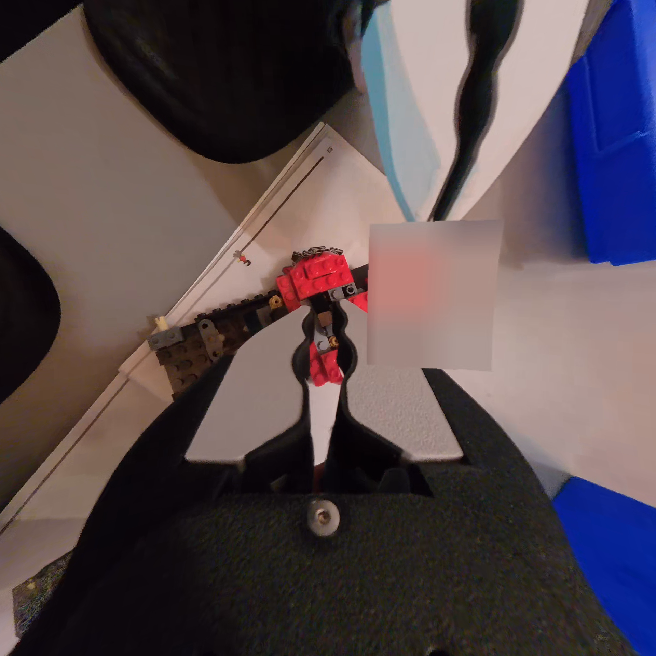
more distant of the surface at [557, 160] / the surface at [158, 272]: the surface at [557, 160]
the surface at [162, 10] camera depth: 14 cm
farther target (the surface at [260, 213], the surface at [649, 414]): the surface at [649, 414]
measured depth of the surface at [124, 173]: 16 cm
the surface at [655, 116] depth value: 14 cm
